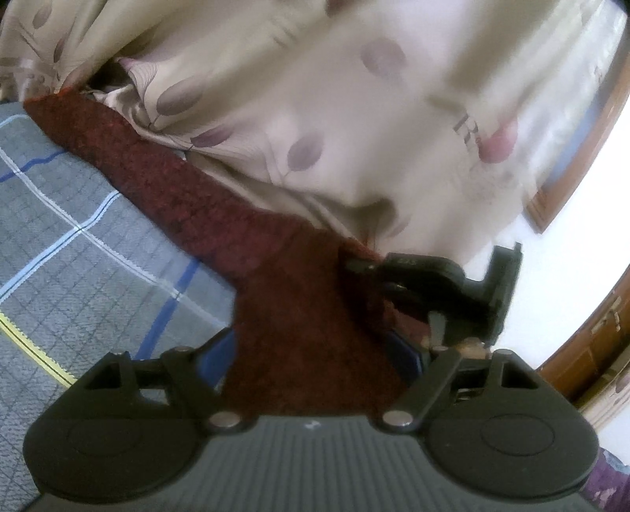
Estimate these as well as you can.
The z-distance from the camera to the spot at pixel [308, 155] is 18.6 in.
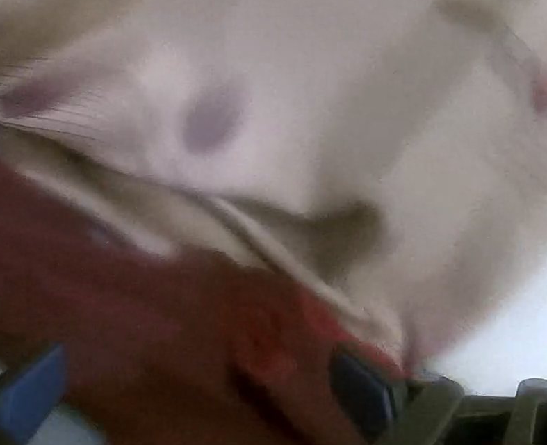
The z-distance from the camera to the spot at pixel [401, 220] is 18.2 in.
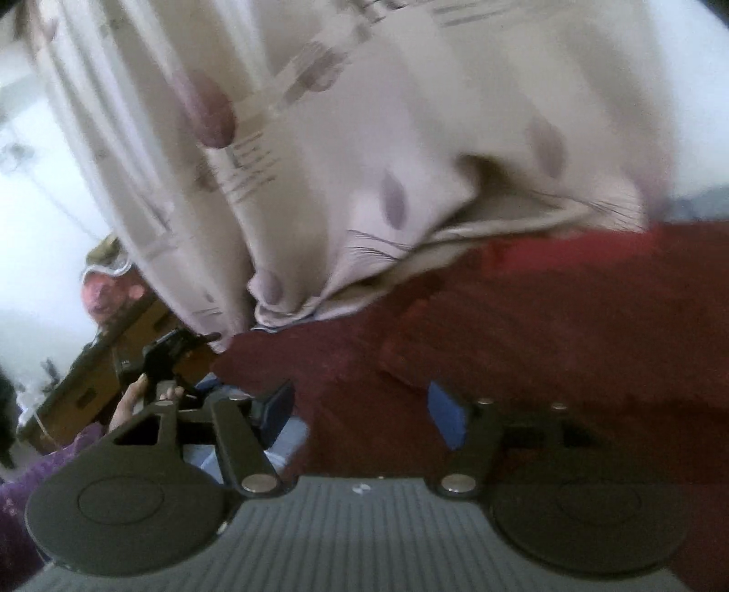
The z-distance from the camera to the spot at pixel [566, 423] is 3.0 in.
